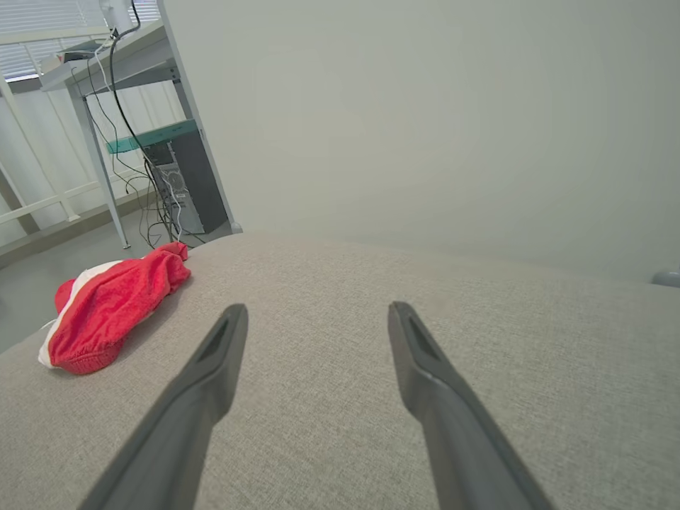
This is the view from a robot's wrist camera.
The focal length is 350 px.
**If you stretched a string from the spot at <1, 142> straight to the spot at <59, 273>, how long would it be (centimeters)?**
84 centimeters

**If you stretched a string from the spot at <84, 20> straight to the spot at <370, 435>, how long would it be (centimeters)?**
271 centimeters

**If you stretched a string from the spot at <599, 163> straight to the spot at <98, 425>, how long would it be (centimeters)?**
64 centimeters

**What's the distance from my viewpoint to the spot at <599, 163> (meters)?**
0.50 meters

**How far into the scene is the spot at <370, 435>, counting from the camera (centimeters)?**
19 centimeters

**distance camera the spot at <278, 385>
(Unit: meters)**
0.23 meters

